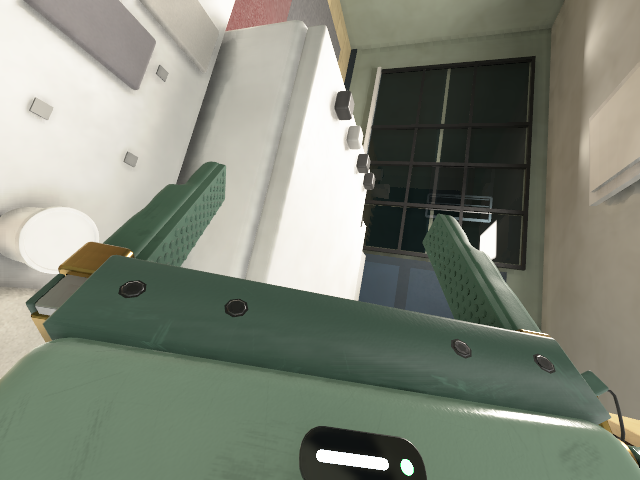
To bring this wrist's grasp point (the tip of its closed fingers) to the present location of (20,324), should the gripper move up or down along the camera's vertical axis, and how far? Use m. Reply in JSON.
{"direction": "down", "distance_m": 0.149}

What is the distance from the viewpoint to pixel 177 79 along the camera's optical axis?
700 millimetres

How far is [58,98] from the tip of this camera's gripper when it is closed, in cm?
60.6

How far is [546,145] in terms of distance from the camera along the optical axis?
338.6cm

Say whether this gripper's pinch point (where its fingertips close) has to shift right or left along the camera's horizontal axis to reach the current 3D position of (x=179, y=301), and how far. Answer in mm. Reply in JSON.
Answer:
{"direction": "left", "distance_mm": 34}

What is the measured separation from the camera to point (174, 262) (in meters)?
0.099

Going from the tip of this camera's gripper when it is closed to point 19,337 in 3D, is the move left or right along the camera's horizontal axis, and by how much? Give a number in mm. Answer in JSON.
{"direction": "left", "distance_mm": 474}

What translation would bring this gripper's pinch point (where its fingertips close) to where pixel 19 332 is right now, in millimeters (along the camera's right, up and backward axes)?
(-473, -162, -292)

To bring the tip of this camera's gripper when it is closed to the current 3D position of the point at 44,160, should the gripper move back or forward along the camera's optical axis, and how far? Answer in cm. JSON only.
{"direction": "forward", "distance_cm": 32.7}

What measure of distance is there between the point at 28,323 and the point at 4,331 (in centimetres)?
2.8

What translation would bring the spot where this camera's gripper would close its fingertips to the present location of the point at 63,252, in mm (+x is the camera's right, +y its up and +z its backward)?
(-406, -38, -293)

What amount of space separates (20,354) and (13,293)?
0.326 ft

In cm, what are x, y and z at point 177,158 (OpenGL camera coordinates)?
(-36.3, 20.8, -72.7)

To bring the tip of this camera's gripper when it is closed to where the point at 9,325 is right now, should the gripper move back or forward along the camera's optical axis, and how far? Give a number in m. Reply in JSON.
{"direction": "forward", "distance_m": 0.280}

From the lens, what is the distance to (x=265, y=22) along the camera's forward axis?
7.820 feet

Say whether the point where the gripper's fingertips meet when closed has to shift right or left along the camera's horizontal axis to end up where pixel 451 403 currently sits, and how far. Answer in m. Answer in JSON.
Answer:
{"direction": "right", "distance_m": 0.019}

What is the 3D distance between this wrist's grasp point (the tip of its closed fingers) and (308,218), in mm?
680

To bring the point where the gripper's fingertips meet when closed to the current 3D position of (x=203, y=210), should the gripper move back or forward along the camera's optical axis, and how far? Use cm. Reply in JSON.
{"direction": "back", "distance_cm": 3.1}

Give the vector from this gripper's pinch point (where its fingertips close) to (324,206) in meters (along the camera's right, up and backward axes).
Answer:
(0.009, 0.093, -0.794)
